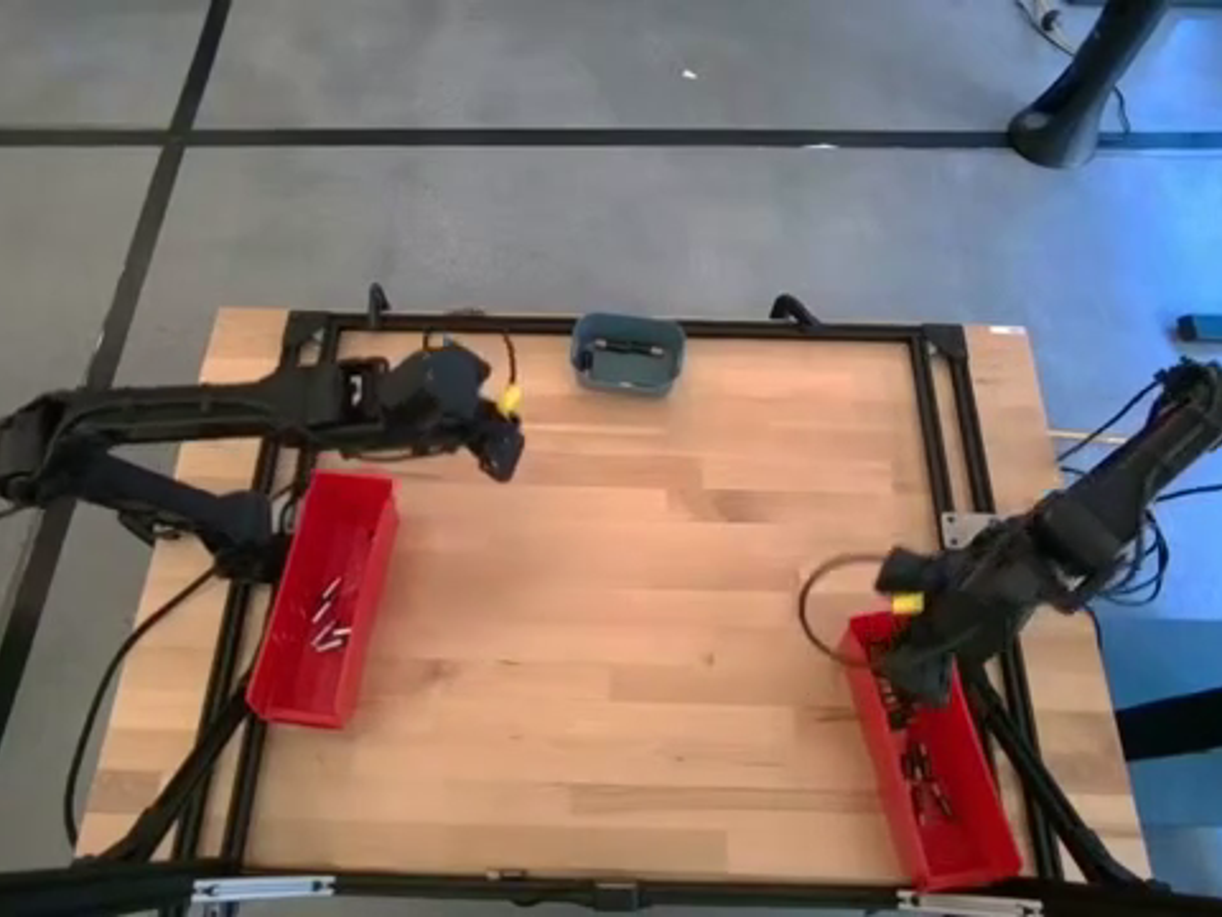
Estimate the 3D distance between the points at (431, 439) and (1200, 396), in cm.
70.8
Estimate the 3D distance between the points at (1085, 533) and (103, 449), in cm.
82.0
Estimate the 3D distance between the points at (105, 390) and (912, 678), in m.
0.739
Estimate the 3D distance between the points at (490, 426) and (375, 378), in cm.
13.1
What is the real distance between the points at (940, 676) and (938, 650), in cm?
3.5
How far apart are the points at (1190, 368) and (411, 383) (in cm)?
72.5
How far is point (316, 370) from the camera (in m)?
0.729
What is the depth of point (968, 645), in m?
0.667
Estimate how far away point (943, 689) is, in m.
0.723
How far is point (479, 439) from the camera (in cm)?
84.5
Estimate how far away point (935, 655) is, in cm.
75.5
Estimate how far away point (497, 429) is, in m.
0.827
